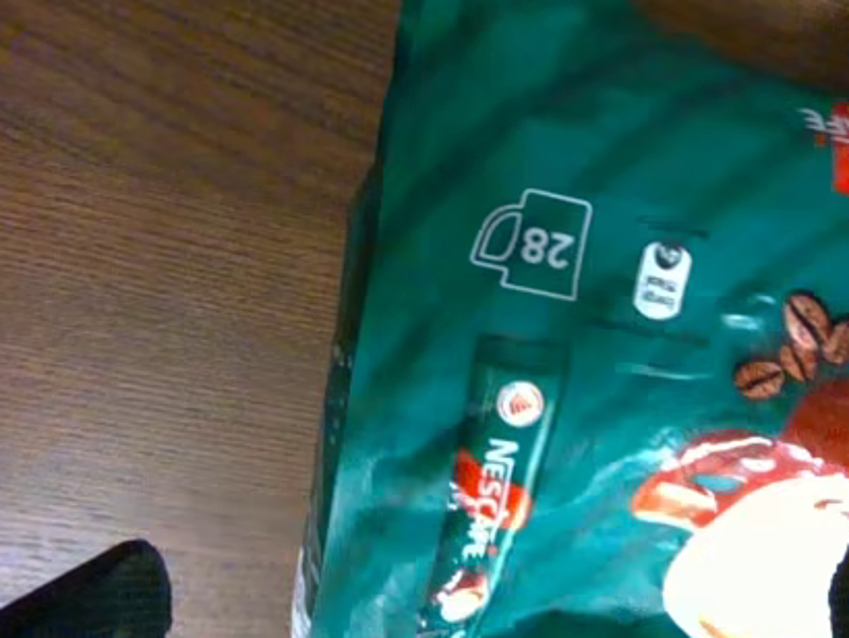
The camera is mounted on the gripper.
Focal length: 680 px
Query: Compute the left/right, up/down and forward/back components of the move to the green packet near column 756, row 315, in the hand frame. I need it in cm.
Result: 4.5 centimetres to the right / 2.1 centimetres up / 4.3 centimetres forward
